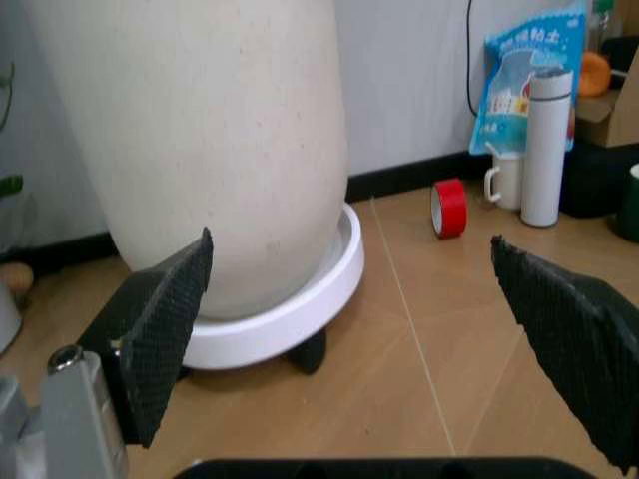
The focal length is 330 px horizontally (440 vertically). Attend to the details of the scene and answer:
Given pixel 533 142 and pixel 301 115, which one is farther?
pixel 533 142

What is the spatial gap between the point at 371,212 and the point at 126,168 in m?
0.621

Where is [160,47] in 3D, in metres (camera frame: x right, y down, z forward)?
(-0.159, -0.147, 0.321)

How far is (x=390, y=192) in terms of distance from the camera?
931 mm

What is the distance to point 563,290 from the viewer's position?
3.37 inches

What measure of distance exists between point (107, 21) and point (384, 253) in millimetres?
564

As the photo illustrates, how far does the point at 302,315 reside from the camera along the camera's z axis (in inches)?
17.99

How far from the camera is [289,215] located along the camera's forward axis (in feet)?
1.356

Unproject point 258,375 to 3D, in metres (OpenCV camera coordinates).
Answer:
(-0.097, 0.162, 0.518)

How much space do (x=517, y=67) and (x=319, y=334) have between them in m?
0.652

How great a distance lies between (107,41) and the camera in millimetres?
325

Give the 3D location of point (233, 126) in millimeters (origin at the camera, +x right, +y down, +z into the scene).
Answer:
(-94, -96, 356)

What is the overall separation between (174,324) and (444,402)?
1.355 feet

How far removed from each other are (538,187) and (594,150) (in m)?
0.108

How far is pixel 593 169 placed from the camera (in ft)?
2.065

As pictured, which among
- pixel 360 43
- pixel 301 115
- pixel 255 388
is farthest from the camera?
pixel 360 43

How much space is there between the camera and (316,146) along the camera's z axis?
0.416 m

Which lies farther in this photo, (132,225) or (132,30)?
(132,225)

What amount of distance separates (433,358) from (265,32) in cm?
40.0

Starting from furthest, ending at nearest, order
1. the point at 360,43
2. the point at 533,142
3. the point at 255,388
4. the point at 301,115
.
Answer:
the point at 360,43, the point at 533,142, the point at 255,388, the point at 301,115

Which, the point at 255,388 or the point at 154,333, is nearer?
the point at 154,333

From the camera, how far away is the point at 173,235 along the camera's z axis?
0.396 metres

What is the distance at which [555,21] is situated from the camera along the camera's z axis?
2.342 feet
